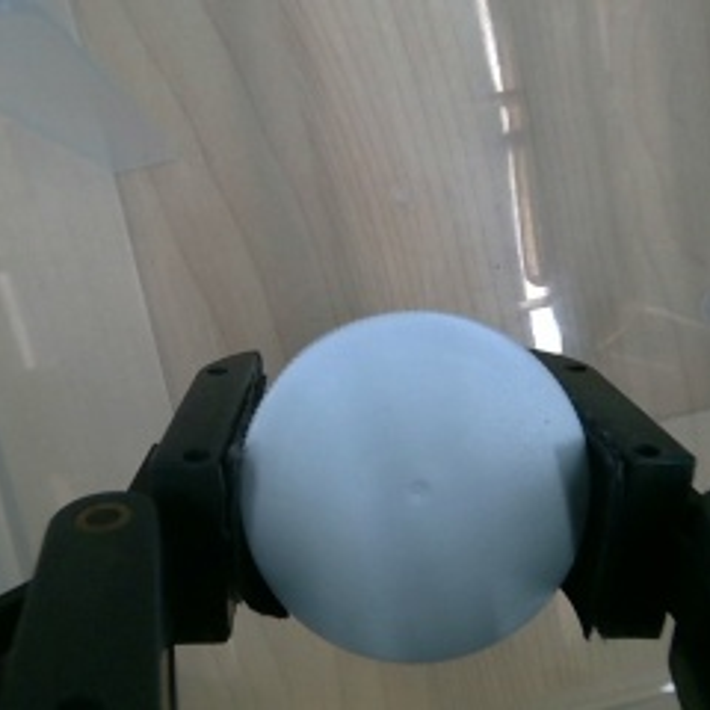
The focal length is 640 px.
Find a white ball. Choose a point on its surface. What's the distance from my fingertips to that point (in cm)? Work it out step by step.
Where the fingertips would meet: pixel (386, 404), depth ≈ 11.2 cm
White ball: pixel (412, 468), depth ≈ 7.7 cm
Forward = object depth − fingertip depth = 7.7 − 11.2 = -3.5 cm
Right of the fingertips ≈ 0.0 cm
Down from the fingertips ≈ 0.5 cm
Total distance = √(forward² + right² + down²) = √((-3.5)² + 0.0² + 0.5²) = 3.5 cm
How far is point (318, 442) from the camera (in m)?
0.08
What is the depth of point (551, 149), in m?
0.16
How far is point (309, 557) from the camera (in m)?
0.08
